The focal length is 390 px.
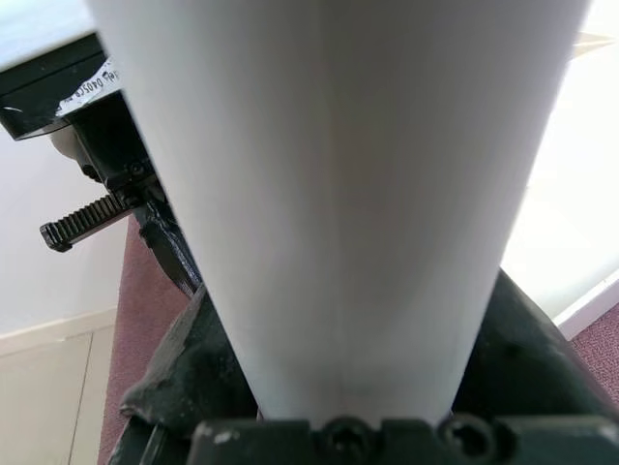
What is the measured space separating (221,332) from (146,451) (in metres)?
0.021

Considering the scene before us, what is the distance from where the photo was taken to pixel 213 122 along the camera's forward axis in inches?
2.00

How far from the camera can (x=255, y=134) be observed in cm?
5.0

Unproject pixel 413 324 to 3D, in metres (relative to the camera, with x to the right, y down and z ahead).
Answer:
(0.017, 0.015, 0.064)

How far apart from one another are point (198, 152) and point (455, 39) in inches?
1.37

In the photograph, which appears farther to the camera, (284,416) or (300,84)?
(284,416)

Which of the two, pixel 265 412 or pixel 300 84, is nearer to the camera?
pixel 300 84

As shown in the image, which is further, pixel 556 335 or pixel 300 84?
pixel 556 335

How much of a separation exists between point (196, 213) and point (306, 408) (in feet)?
0.123

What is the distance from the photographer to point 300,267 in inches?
2.37

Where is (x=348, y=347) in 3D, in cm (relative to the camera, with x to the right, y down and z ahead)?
(0.6, 2.0, 6.7)

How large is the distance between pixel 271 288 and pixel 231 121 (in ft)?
0.090

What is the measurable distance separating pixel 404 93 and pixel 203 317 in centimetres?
5.0

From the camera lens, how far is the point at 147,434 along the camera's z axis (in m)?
0.064

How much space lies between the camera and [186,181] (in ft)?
0.195

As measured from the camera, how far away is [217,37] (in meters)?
0.043

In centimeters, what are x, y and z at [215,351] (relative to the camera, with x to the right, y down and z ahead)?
(-1.6, 2.1, 6.7)

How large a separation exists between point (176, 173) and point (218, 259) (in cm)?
1.5

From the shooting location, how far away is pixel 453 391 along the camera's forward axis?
6.9 centimetres

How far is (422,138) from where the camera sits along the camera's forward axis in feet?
0.157

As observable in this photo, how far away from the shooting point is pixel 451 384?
0.068 m
